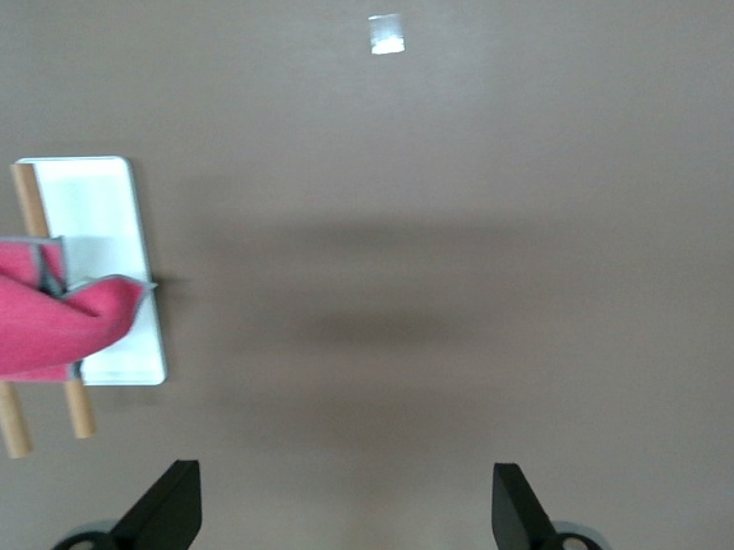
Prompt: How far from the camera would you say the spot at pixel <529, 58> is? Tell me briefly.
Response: About 43.7 cm from the camera.

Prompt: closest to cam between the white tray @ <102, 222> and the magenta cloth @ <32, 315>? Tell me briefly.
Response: I'd say the magenta cloth.

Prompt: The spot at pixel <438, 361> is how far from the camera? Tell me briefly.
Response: Looks like 52.5 cm.

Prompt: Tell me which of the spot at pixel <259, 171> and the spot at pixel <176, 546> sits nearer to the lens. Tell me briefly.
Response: Looks like the spot at pixel <176, 546>.

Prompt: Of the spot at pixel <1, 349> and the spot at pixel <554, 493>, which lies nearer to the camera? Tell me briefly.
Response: It looks like the spot at pixel <1, 349> is nearer.

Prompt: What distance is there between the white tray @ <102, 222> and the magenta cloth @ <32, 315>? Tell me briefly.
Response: That's roughly 15.0 cm.

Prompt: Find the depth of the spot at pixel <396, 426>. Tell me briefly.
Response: I'd estimate 55.0 cm.

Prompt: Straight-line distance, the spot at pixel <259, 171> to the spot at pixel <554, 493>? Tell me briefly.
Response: About 48.7 cm, straight-line.

